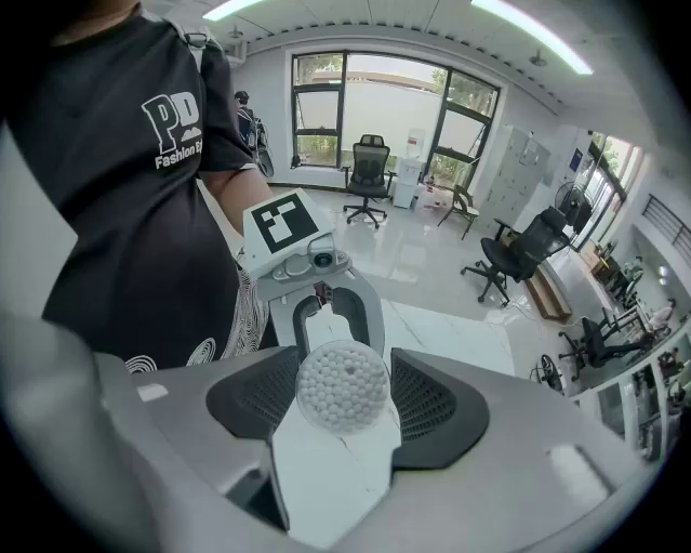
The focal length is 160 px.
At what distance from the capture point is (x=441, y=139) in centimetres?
210.0

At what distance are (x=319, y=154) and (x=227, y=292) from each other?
357.8 centimetres

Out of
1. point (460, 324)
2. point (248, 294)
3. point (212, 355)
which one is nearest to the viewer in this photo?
point (212, 355)

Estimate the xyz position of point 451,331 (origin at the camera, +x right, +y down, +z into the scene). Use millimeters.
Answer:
(326, 172, 440)

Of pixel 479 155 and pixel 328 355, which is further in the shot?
pixel 479 155

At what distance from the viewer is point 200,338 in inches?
6.84

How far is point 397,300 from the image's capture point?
56.85 inches

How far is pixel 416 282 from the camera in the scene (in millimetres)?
1582

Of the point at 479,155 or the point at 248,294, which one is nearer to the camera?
the point at 248,294

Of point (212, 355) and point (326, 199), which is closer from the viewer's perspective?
point (212, 355)

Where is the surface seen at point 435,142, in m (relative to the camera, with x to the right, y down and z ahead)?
(1.580, -2.352, 2.143)

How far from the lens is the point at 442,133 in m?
2.025

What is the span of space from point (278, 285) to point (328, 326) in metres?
0.339

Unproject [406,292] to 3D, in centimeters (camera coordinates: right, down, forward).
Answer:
(57.7, 15.7, 150.1)

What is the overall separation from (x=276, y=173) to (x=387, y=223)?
102.80 inches

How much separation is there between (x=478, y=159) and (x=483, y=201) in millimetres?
914

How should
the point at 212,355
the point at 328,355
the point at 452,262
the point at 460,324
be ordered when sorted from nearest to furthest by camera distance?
the point at 328,355, the point at 212,355, the point at 460,324, the point at 452,262

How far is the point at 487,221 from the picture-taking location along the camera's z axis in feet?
7.542

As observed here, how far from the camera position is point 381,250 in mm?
1892

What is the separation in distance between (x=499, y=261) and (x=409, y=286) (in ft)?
3.043

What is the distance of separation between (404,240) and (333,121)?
2586 millimetres

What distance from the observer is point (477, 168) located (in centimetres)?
218.3

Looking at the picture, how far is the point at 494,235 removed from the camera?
7.768ft
